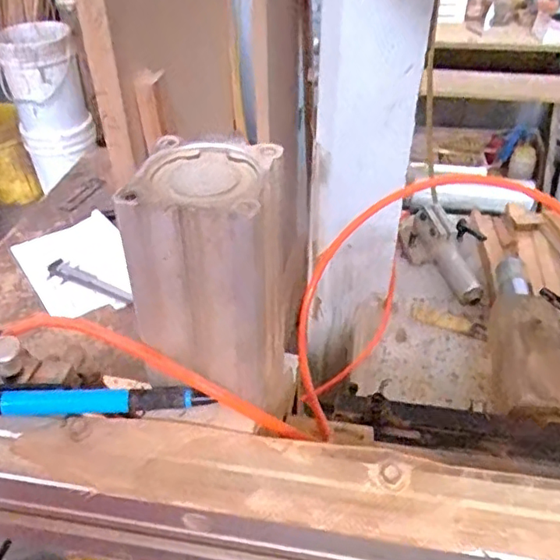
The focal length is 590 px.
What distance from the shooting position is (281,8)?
2.941ft

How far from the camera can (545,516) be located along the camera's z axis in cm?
27.0

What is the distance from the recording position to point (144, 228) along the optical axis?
267 mm

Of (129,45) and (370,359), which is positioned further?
(370,359)

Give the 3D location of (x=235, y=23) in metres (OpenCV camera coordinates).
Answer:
(-0.059, -0.338, 0.781)

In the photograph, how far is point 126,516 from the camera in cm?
29.9

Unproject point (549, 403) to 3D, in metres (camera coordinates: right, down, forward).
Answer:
(0.261, 0.120, 0.575)

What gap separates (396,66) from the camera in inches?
27.72

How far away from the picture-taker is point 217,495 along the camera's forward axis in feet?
0.918

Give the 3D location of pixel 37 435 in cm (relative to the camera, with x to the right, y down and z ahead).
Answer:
(-12.3, 7.9, 30.0)

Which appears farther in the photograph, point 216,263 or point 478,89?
point 478,89

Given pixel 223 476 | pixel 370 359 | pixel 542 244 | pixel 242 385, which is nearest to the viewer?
pixel 223 476

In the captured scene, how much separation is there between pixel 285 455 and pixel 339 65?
22.58 inches

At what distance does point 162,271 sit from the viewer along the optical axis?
284 mm

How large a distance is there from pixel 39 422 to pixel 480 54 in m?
2.463

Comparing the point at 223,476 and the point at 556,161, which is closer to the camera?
the point at 223,476

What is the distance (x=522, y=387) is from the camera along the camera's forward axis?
23.41 inches

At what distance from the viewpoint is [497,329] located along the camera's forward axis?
0.691m

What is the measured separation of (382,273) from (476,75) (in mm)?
1914

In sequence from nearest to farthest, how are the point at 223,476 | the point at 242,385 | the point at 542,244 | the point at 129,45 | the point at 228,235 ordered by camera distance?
the point at 228,235
the point at 223,476
the point at 242,385
the point at 129,45
the point at 542,244

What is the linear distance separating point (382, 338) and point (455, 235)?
232 millimetres

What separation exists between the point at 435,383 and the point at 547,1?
7.642ft

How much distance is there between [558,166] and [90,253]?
6.604 feet
